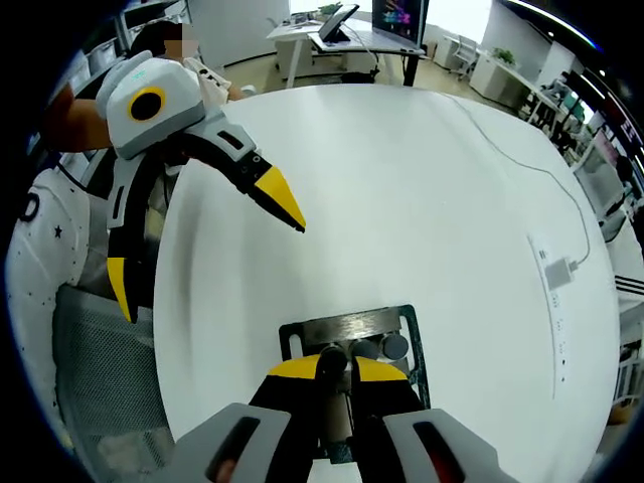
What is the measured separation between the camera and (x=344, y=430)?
0.143 meters

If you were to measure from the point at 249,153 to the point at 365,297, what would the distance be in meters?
0.171

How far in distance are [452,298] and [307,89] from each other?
0.503m

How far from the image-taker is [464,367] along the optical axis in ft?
0.598

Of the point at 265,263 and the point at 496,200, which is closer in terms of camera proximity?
the point at 265,263

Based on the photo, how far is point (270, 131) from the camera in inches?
12.44

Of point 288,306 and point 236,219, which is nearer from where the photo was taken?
point 288,306

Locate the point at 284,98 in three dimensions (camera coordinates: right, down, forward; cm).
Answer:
(-10.3, -34.4, 36.5)

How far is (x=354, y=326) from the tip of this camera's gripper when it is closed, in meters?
0.040

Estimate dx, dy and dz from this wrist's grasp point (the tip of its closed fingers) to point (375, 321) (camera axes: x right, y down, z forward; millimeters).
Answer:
(32, -9, 39)

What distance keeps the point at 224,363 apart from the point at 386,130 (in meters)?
0.412

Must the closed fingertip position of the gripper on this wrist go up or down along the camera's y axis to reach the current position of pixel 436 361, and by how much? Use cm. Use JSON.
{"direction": "down", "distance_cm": 5.1}

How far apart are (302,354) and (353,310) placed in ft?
0.224

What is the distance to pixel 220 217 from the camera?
0.251 m

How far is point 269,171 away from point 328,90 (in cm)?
39.5

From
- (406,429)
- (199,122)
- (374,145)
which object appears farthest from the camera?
(374,145)

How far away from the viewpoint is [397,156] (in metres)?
0.289

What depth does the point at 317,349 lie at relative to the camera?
0.159m

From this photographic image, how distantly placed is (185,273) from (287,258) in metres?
0.137

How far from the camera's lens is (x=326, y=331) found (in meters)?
0.162

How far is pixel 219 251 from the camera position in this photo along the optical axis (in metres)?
0.234

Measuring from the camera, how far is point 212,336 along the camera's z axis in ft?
0.648

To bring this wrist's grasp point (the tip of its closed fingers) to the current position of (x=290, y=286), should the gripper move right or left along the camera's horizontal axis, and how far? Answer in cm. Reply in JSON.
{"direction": "left", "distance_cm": 4.7}

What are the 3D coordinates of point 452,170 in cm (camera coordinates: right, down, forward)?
(19.2, -13.6, 28.3)

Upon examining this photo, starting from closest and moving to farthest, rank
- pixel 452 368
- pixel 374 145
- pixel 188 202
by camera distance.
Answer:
pixel 452 368 < pixel 188 202 < pixel 374 145

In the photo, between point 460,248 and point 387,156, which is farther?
point 387,156

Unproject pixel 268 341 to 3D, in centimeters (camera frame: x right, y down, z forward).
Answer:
(-6.4, 8.7, 19.8)
